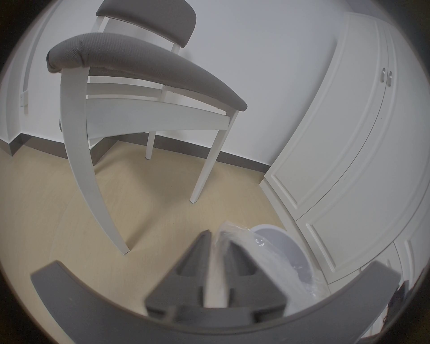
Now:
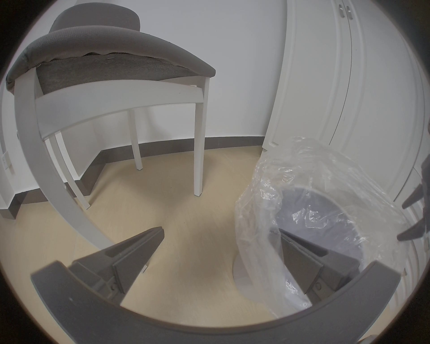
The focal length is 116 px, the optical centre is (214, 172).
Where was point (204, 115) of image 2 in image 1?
[223, 139]
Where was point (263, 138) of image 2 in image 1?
[268, 167]
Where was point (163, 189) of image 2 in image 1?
[163, 185]
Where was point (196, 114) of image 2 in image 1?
[217, 137]
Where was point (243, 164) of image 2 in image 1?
[241, 187]
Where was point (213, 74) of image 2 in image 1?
[244, 109]
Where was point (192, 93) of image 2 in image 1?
[220, 121]
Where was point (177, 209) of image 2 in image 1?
[171, 208]
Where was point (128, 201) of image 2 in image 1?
[129, 185]
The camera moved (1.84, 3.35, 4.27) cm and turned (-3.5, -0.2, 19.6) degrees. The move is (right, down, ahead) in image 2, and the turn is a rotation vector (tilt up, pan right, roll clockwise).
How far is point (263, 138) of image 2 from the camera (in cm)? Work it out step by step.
Match in image 1: (268, 167)
Lens distortion: small
Without the rotation = (268, 167) rotated by (3.5, 0.2, -19.6) degrees = (263, 142)
Shift in y = 142 - 138 = 4 px, too small to triangulate
Depth ≈ 102.9 cm
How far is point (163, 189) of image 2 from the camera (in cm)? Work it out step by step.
Match in image 1: (163, 185)
Lens distortion: small
Without the rotation = (163, 185) rotated by (3.5, 0.2, -19.6) degrees = (170, 194)
Shift in x = 170 - 163 = 7 px, too small to triangulate
Depth ≈ 48.1 cm
